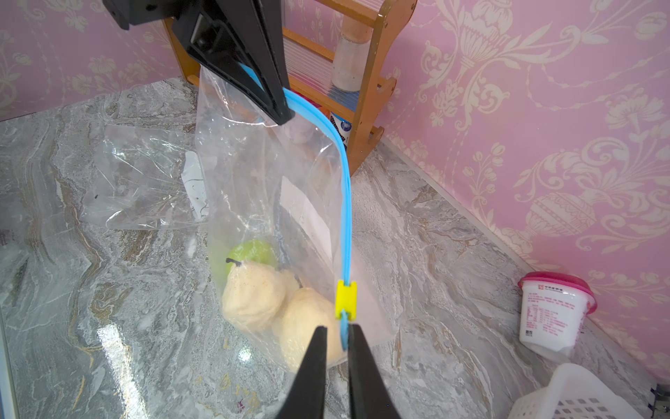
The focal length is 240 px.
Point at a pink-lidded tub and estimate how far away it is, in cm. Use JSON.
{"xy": [559, 299], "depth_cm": 36.9}
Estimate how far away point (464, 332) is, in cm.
39.2
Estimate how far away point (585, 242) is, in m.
0.403
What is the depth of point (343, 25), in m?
0.365
